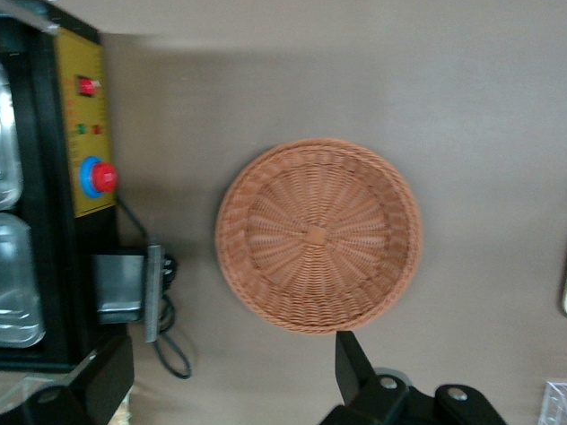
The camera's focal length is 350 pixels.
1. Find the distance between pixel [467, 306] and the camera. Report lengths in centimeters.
about 56.4 cm
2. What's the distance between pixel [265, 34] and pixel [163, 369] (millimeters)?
about 583 mm
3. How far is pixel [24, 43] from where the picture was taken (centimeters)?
about 39.1 cm
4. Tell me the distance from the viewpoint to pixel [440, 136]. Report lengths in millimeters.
about 516 mm
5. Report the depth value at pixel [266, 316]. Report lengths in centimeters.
about 53.3 cm
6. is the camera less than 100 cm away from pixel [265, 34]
yes
